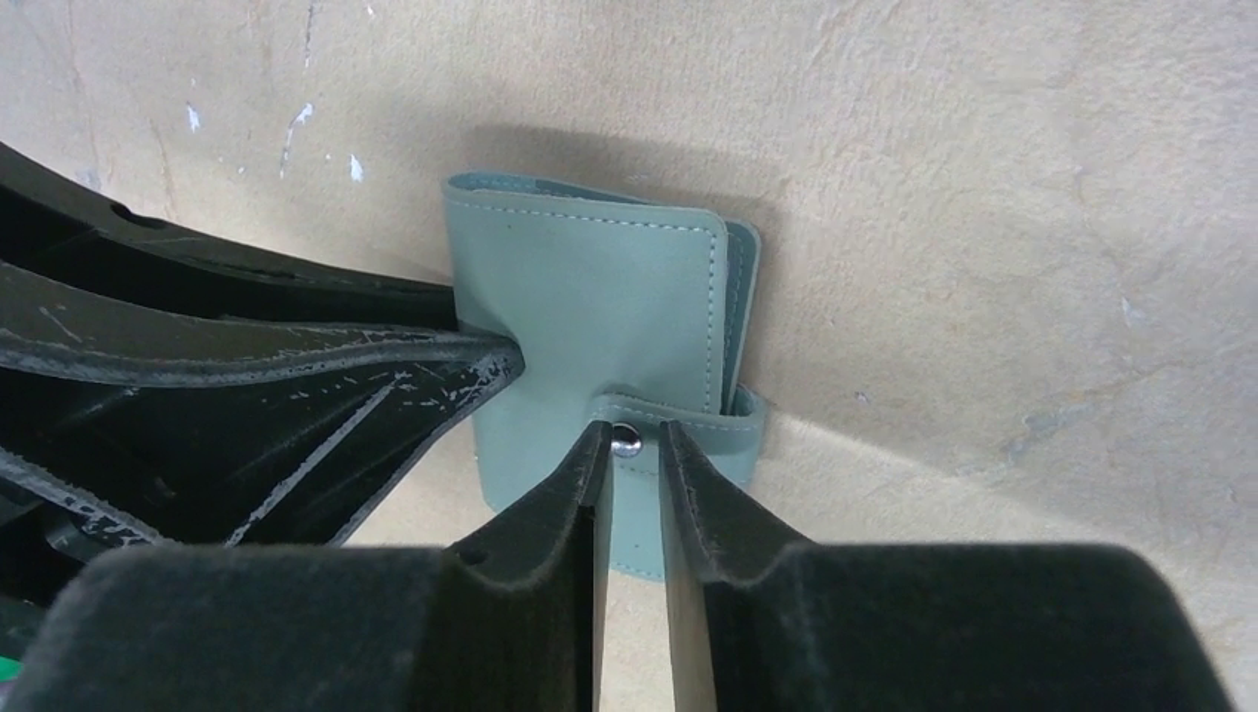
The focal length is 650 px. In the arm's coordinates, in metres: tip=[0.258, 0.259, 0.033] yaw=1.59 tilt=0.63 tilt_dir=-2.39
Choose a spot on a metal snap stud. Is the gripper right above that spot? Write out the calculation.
Metal snap stud: at (626, 441)
Spot straight below the gripper: (642, 424)
Gap right in the picture ≈ -0.004 m
Gap up in the picture ≈ -0.004 m
Picture right, in the arm's axes = (cos(yaw), sin(yaw)) = (cos(1.59), sin(1.59)) = (-0.019, 1.000)
Picture up, in the arm's axes = (-sin(yaw), cos(yaw)) = (-1.000, -0.019)
Move = gap right × picture right + gap up × picture up = -0.004 × (-0.019, 1.000) + (-0.004) × (-1.000, -0.019) = (0.004, -0.004) m
Goal = tip + move = (0.258, 0.259) + (0.004, -0.004) = (0.262, 0.255) m
Length of the move = √(0.004² + (-0.004)²) = 0.006 m
Lined up (within 0.02 m)? 0.006 < 0.02, so yes
